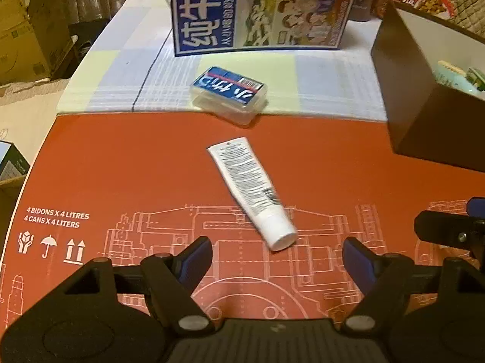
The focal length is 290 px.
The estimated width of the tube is 4.0 centimeters.
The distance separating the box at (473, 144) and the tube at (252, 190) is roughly 28.7 centimeters.
